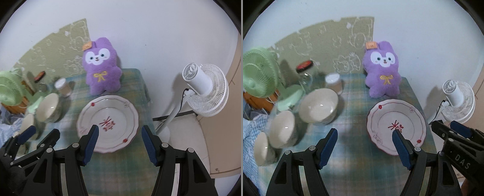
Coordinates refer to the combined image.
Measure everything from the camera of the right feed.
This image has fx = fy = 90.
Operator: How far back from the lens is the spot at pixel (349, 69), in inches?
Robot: 16.0 inches.
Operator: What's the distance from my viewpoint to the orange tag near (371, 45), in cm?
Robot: 29.0 centimeters.
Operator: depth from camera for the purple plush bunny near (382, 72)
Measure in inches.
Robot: 11.3 inches.
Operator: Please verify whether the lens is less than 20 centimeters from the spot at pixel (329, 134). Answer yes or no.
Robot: Yes.
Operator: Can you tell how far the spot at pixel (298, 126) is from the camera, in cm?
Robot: 25.8 centimeters.
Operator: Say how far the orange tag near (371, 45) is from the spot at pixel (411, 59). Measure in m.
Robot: 0.212 meters.
